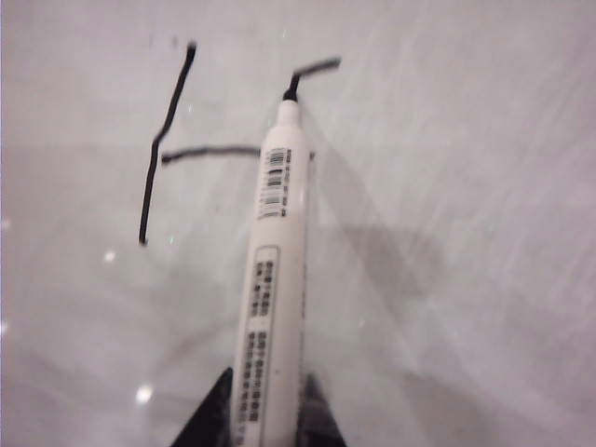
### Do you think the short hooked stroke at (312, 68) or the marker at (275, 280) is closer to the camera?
The marker is closer to the camera.

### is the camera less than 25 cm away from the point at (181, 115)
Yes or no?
yes

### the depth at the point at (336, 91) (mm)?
137 mm or so.

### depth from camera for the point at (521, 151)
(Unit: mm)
Close to 128 mm.

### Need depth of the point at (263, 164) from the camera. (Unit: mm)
Its depth is about 122 mm.

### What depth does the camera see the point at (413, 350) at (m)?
Depth: 0.166 m.

